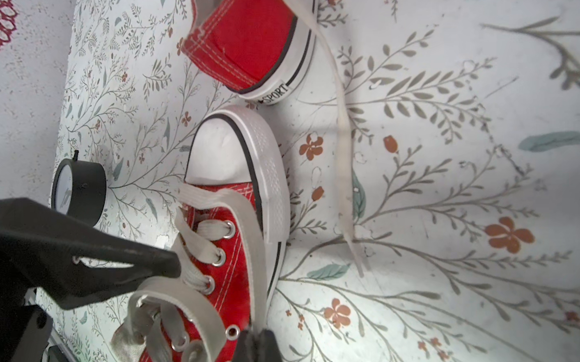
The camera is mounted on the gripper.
Ranking the point at (290, 334) and the point at (436, 238) by depth, the farther comes out as the point at (290, 334).
Ranking the point at (9, 52) and the point at (221, 139) by depth, the farther comes out as the point at (9, 52).
Ranking the point at (548, 167) and the point at (343, 269) by depth, the farther comes out as the point at (343, 269).
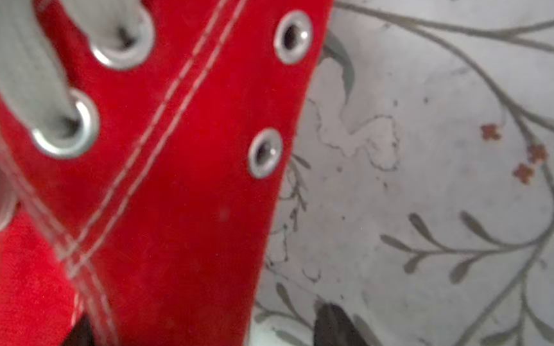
Ranking the point at (352, 198) and the point at (149, 1) by depth, the farther comes out as the point at (352, 198).
Ranking the point at (50, 186) and the point at (287, 252) by depth, the farther comes out as the point at (287, 252).
Ranking the point at (293, 2) and the point at (493, 280) by depth, the farther comes out as the point at (493, 280).
